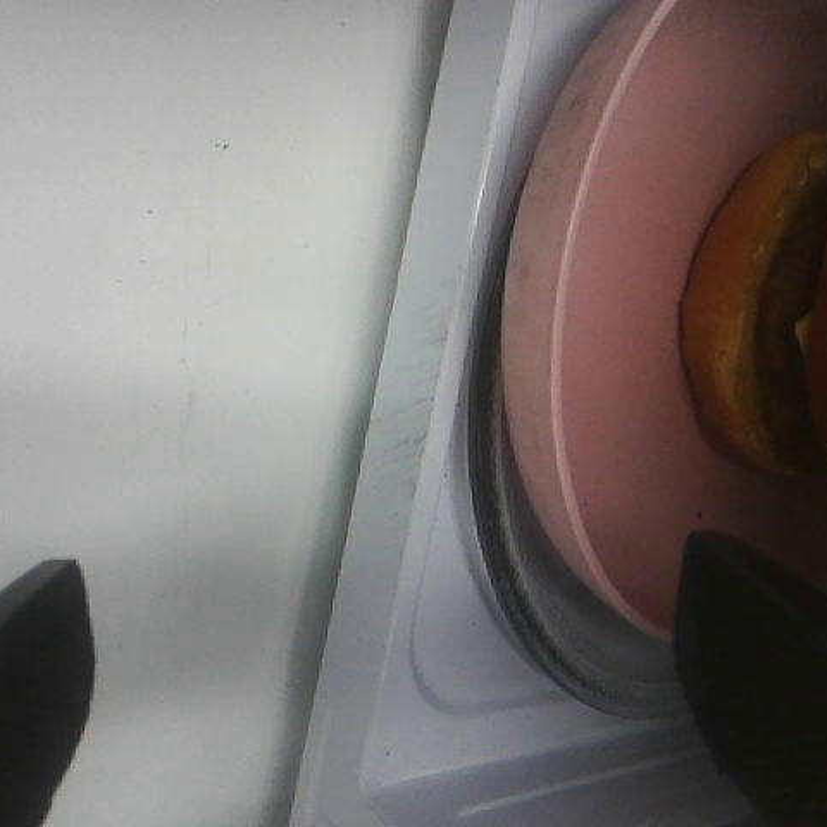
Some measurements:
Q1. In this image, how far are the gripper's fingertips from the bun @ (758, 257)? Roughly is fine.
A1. Approximately 7 in.

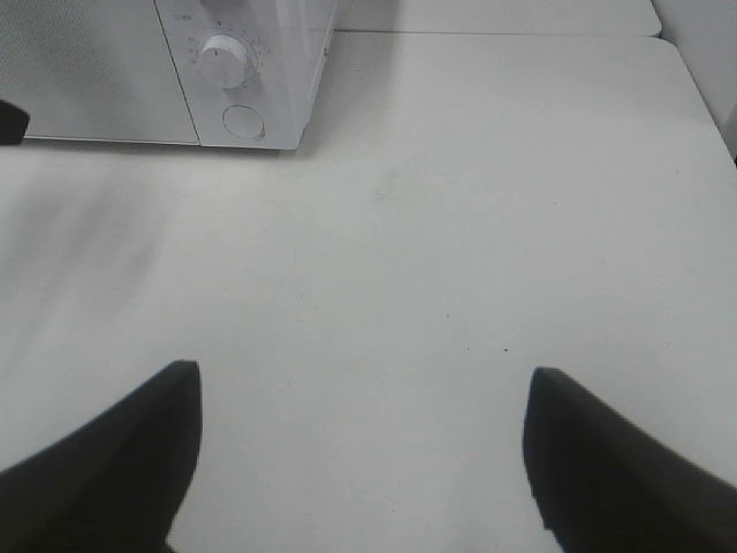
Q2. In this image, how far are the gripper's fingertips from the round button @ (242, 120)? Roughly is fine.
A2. Approximately 17 in.

